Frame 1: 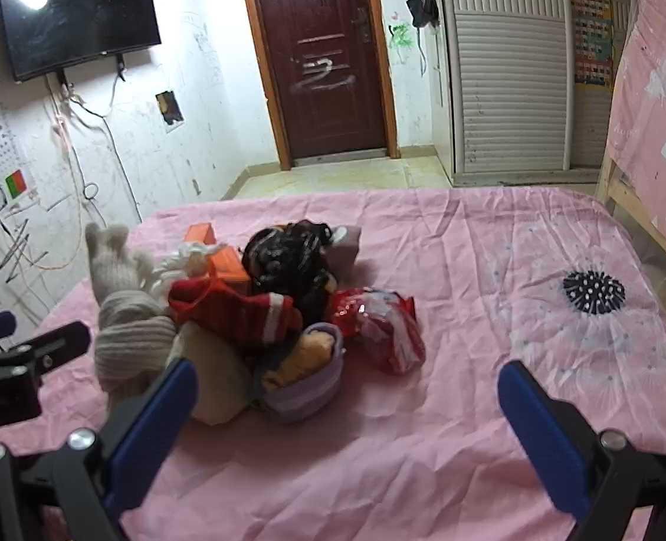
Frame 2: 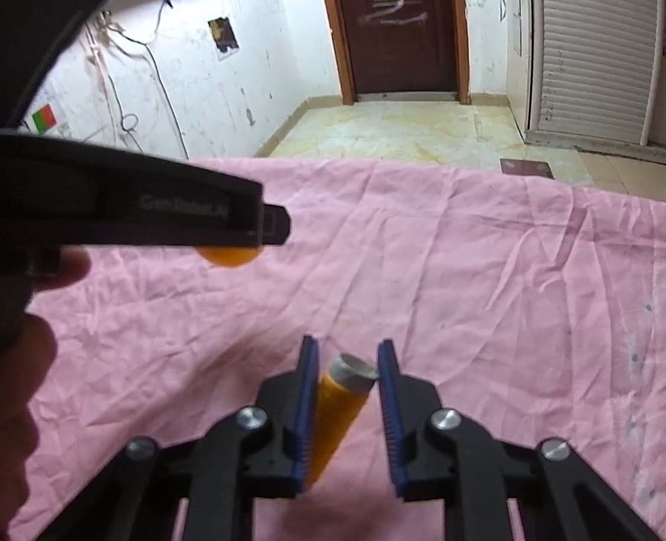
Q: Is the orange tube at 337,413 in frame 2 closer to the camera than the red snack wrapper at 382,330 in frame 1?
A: yes
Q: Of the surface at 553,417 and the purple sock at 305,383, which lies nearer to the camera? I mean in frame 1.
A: the surface at 553,417
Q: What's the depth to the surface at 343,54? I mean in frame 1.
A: 2255 millimetres
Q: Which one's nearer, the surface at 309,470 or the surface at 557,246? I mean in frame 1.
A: the surface at 309,470
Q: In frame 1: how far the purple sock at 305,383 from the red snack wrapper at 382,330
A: 54 millimetres
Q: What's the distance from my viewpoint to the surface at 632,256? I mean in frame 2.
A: 171 millimetres
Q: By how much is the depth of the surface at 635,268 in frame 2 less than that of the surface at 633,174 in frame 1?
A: 961 millimetres
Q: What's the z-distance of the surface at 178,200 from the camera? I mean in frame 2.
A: 75 millimetres
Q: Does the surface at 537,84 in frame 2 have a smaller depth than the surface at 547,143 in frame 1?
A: yes
